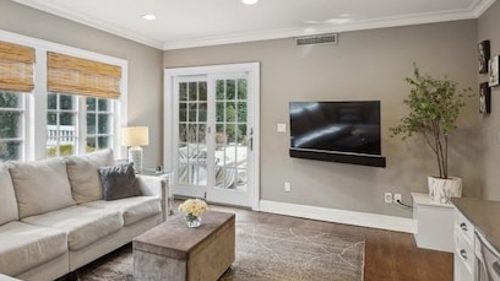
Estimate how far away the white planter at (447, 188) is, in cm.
362.9
